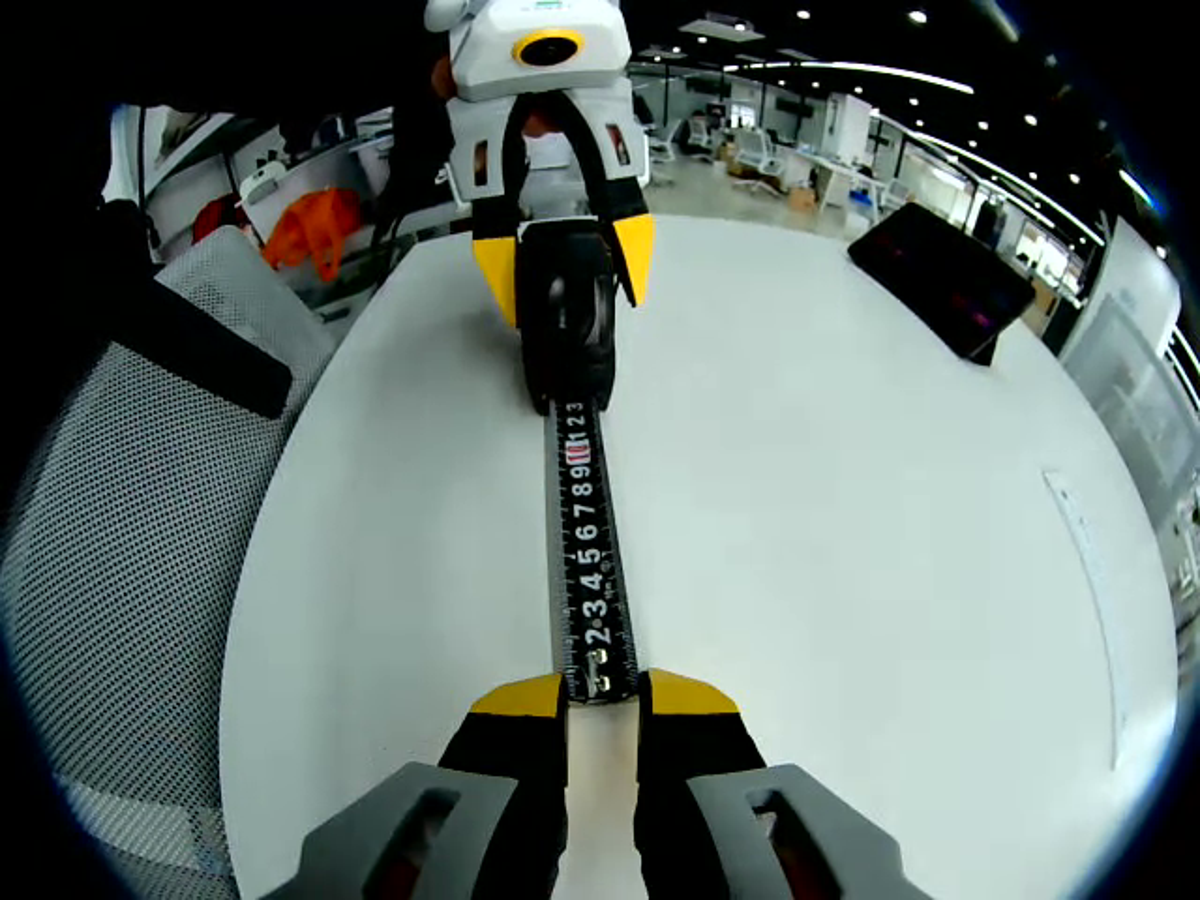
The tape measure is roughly 2.6 cm across.
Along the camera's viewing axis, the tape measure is 11.9 cm out.
